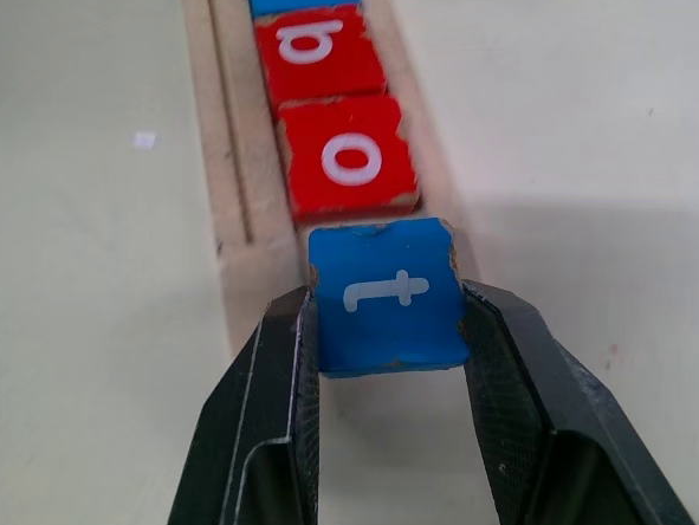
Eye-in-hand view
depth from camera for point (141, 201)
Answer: 0.12 m
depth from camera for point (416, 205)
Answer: 0.12 m
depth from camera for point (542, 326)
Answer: 0.07 m
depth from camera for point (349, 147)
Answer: 0.12 m
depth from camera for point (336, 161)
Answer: 0.11 m
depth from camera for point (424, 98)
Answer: 0.13 m
